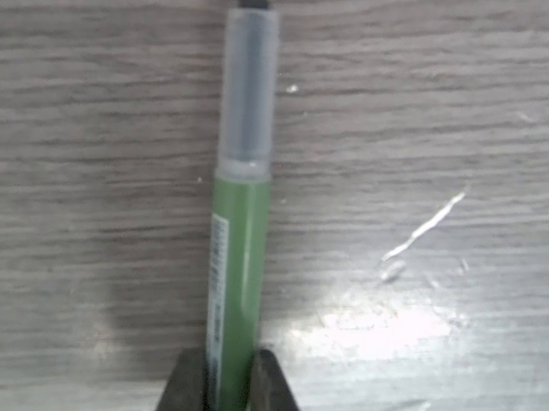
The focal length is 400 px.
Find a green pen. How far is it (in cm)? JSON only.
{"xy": [254, 22], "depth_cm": 7.2}
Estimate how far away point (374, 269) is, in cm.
9.3
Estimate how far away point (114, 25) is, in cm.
8.0
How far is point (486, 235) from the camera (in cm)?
9.3
